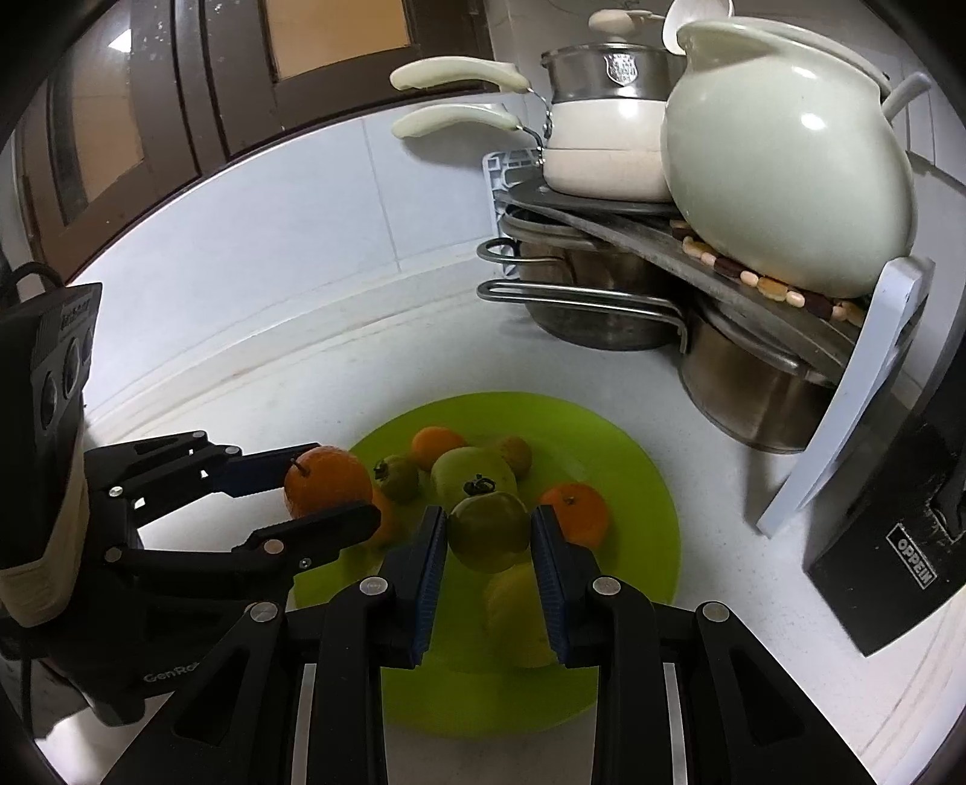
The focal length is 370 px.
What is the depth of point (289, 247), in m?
0.353
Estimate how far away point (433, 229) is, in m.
0.401
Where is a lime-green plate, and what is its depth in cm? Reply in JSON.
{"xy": [460, 691], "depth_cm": 13.7}
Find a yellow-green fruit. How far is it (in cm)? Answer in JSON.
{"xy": [457, 467], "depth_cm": 18.8}
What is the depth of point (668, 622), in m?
0.068
